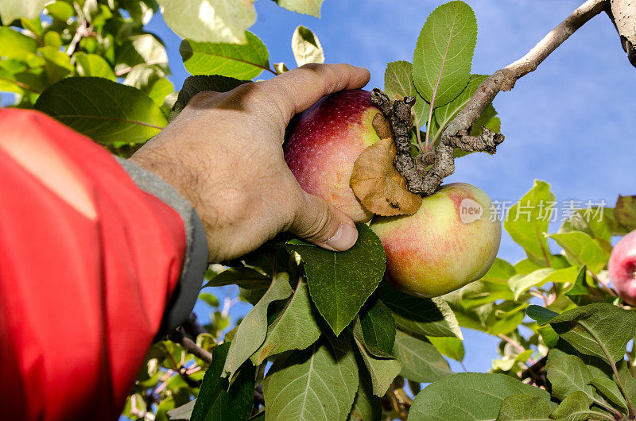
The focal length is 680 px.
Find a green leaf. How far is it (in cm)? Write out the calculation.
Pixel: (469, 396)
Endpoints: (412, 406), (544, 390)
Apparent size = √((544 - 412)² + (406 - 390)²) = 133 px
True size ≈ 8.0 cm
Distance = focal length · true size / apparent size = 680 · 8.0 / 133 = 40.9 cm
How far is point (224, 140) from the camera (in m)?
0.337
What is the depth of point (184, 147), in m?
0.332
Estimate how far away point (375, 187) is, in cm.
37.5
